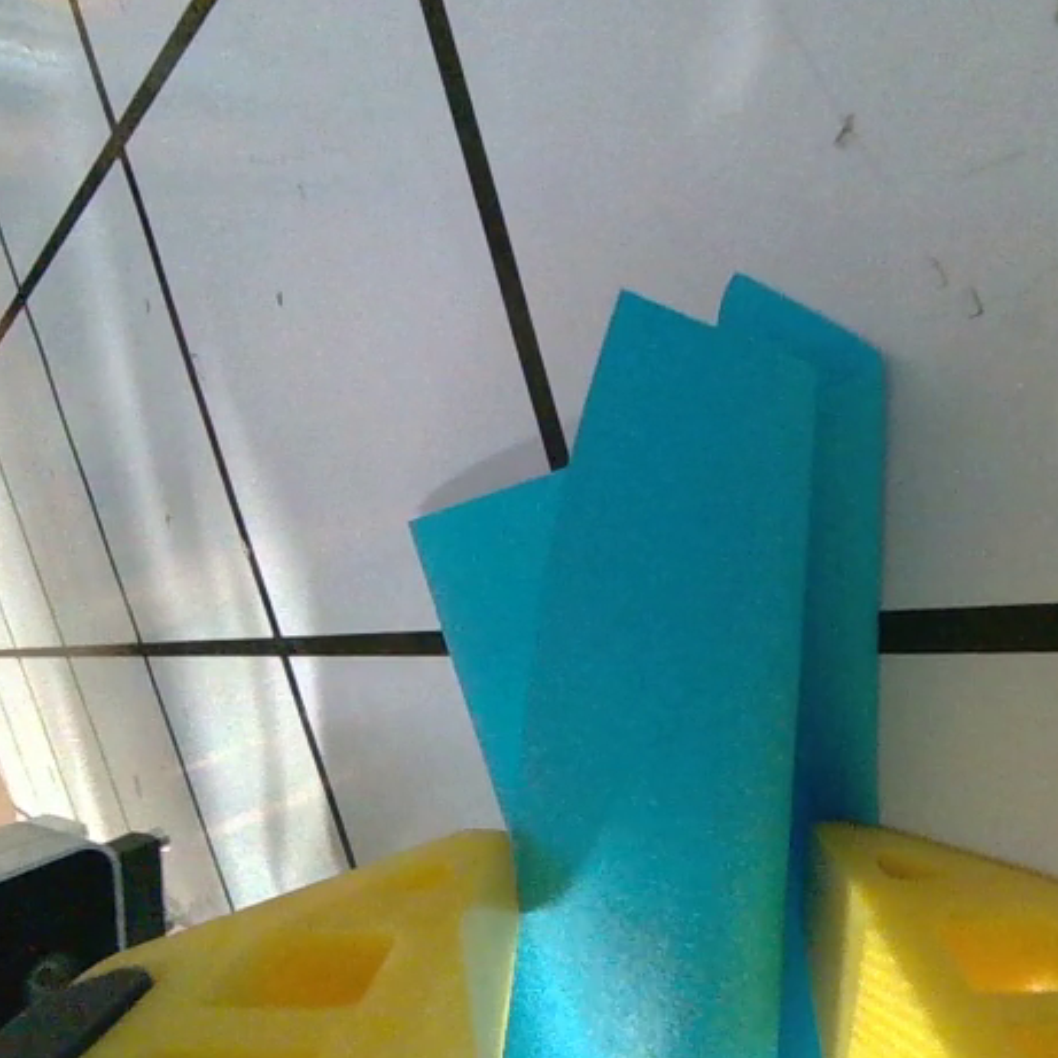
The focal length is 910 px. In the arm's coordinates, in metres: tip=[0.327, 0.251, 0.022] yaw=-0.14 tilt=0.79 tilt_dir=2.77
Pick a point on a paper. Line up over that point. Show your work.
Paper: at (685, 671)
Spot straight below the gripper: (657, 874)
Error right in the picture ≈ 0.006 m
Error up in the picture ≈ 0.025 m
Picture right, in the arm's axes = (cos(yaw), sin(yaw)) = (cos(-0.14), sin(-0.14)) = (0.990, -0.140)
Picture up, in the arm's axes = (-sin(yaw), cos(yaw)) = (0.140, 0.990)
Move = error right * picture right + error up * picture up = 0.006 * (0.990, -0.140) + 0.025 * (0.140, 0.990) = (0.009, 0.024) m
Target = tip + move = (0.327, 0.251) + (0.009, 0.024) = (0.336, 0.275) m
Length of the move = sqrt(0.009^2 + 0.024^2) = 0.026 m
Lined up before the move (within 0.02 m)? 0.026 >= 0.02, so no
